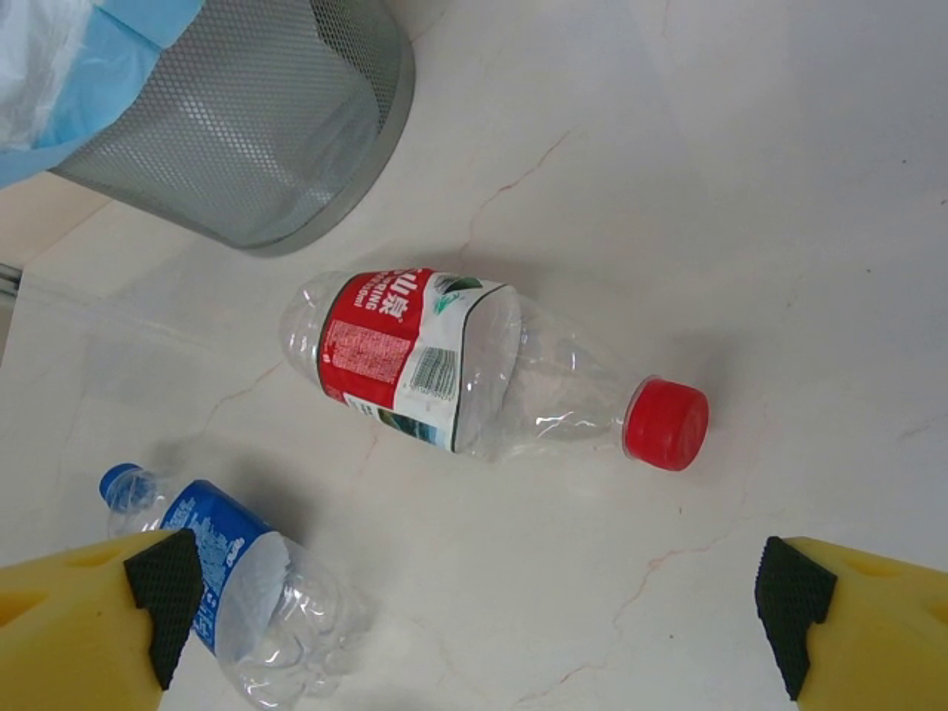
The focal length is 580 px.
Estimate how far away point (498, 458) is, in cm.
28.0
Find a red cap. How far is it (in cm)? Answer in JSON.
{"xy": [665, 424], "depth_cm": 20.1}
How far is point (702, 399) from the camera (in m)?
0.208
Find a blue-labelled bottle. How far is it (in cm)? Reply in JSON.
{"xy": [222, 569], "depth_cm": 29.7}
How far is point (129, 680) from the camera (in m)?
0.078
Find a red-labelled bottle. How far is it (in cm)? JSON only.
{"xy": [415, 363], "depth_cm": 27.5}
